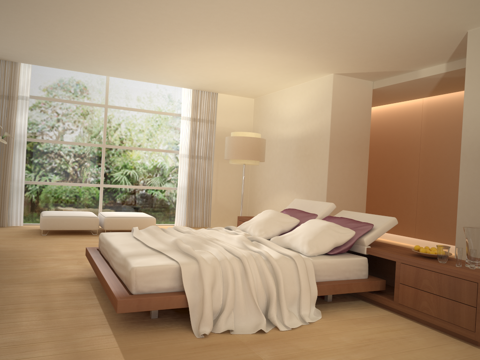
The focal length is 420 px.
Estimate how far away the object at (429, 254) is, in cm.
379.7
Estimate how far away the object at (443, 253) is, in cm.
354.3
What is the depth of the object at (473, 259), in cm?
334.0
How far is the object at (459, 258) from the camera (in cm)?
340.1
